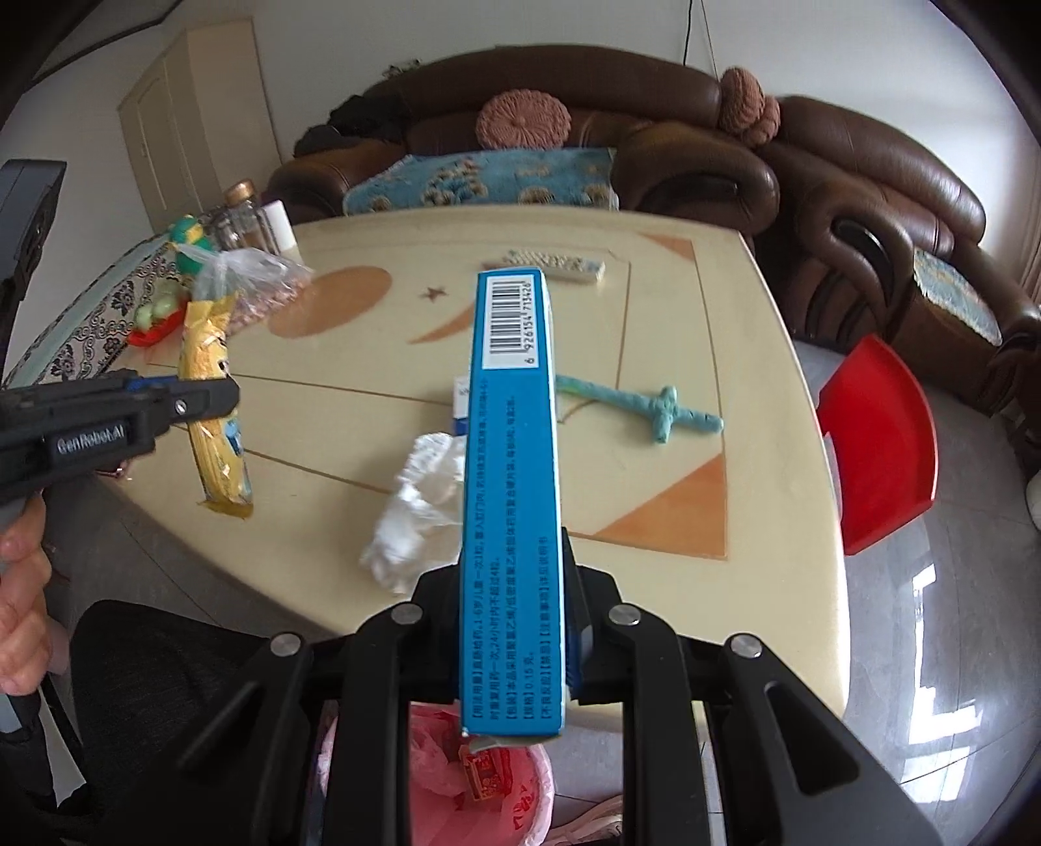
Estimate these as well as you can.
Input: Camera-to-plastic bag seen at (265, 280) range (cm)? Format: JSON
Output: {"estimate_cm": 48.1}
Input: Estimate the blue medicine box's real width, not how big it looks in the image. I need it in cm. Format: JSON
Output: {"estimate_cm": 1.8}
